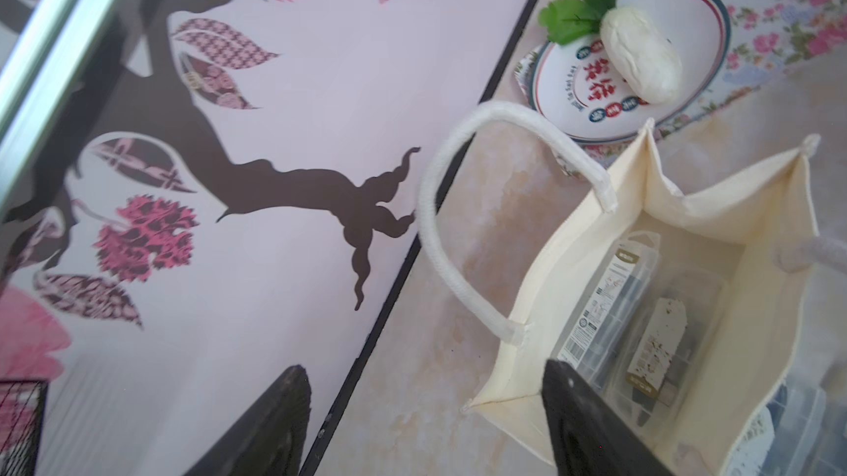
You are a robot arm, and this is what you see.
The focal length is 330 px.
Query: The plate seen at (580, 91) — how much sideways and how much up or down to line up? Round it. Say it as you would aloud.
Result: right by twenty centimetres / up by one centimetre
Query: How far the fingers are from the white radish? Round it. Say it as you would aloud.
Result: thirty-eight centimetres
Query: I want to know the distance between the gripper fingertips and the canvas bag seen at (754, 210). Round it. Say it as you would aloud.
Result: twenty-five centimetres
Query: How much more must the gripper move forward for its fingers to be level with the plate? Round it. Say it as you would aloud.
Result: thirty-six centimetres
